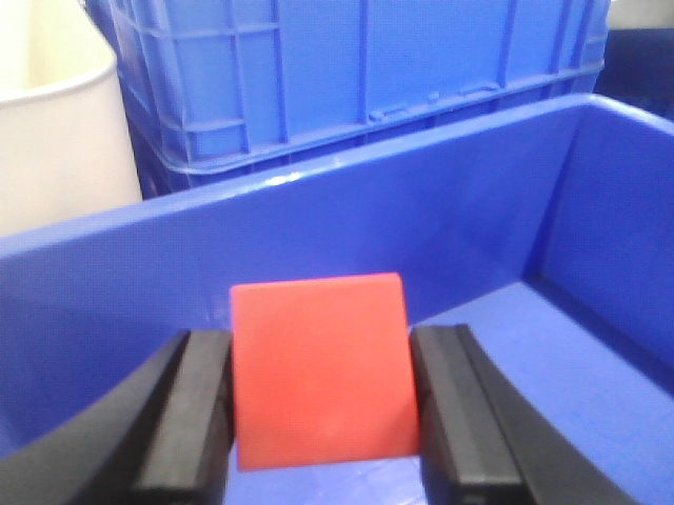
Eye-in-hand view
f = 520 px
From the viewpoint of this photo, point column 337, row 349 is 10.2 centimeters away.
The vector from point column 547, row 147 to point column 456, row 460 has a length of 38.1 centimeters.
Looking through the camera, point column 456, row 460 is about 7.3 centimeters away.
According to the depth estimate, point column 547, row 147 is 40.8 centimeters from the camera.
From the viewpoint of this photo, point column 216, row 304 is 32.9 centimeters away.
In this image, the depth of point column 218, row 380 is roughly 9.6 centimeters.
